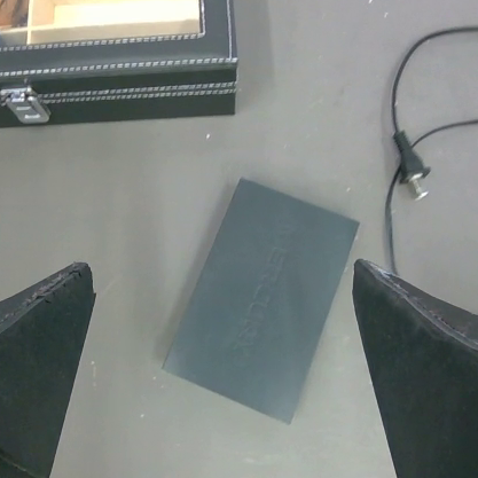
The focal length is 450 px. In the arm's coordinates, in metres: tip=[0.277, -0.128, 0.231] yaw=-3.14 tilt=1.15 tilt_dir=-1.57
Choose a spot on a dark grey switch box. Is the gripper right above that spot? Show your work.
Dark grey switch box: pixel (249, 334)
Where the gripper would land: (225, 311)
Gap right in the image ≈ 0.018 m
Gap up in the image ≈ -0.016 m
Image right, in the arm's axes = (cos(yaw), sin(yaw)) = (cos(-3.14), sin(-3.14)) = (-1.000, -0.002)
Image up, in the arm's axes = (-sin(yaw), cos(yaw)) = (0.002, -1.000)
Move = gap right × image right + gap up × image up = 0.018 × (-1.000, -0.002) + (-0.016) × (0.002, -1.000) = (-0.018, 0.016) m
Goal = tip + move = (0.277, -0.128) + (-0.018, 0.016) = (0.259, -0.112) m
Distance to move = √((-0.018)² + 0.016²) = 0.024 m
Lined up (within 0.02 m)? 0.024 ≥ 0.02, so no
